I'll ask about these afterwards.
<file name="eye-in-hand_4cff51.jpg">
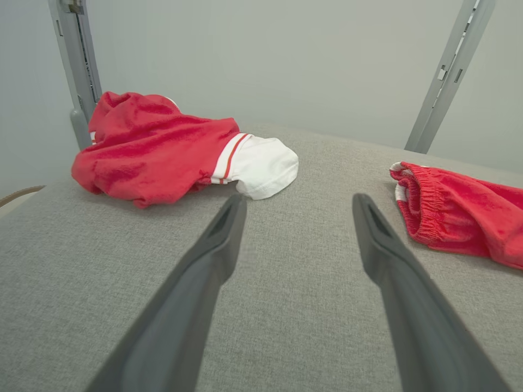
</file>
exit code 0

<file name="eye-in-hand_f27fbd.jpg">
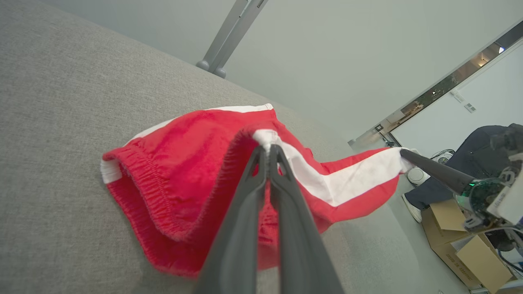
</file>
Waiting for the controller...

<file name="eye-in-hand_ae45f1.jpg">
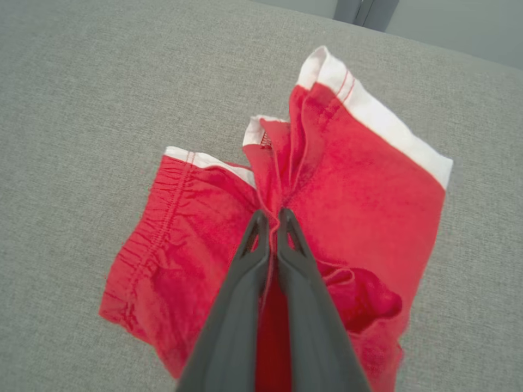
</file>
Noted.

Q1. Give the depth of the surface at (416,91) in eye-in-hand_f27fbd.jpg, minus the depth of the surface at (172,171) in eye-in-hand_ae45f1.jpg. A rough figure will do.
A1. 0.89 metres.

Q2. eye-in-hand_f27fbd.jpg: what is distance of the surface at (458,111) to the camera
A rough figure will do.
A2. About 2.86 metres.

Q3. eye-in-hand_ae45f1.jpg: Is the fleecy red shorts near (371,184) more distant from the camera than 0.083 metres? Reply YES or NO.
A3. YES.

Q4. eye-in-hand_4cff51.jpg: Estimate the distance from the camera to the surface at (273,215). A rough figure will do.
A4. About 0.29 metres.

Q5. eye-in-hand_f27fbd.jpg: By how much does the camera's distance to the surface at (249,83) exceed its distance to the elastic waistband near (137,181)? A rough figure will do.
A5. About 0.62 metres.

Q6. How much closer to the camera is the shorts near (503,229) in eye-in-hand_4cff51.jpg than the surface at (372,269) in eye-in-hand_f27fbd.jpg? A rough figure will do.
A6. 0.11 metres.

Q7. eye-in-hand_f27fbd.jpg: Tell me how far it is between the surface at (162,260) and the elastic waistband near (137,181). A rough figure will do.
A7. About 0.06 metres.

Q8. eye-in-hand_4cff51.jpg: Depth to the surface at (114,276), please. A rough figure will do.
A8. About 0.23 metres.

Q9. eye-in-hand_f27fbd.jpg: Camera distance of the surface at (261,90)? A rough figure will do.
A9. About 0.82 metres.

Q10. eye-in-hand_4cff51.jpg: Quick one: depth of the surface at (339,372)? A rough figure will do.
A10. About 0.18 metres.

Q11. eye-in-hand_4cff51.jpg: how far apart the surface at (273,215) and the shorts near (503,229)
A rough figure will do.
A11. About 0.23 metres.

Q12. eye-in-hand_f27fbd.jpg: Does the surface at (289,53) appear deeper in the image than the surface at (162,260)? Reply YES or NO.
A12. YES.

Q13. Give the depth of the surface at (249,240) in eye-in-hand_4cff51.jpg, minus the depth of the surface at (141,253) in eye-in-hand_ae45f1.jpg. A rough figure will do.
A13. 0.10 metres.

